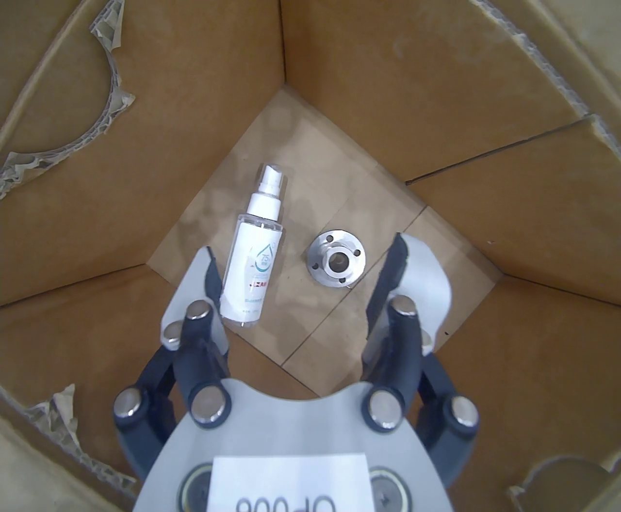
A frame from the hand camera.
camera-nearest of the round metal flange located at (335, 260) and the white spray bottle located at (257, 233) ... the white spray bottle
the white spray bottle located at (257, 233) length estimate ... 135mm
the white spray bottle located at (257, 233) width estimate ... 35mm
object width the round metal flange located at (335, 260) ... 55mm
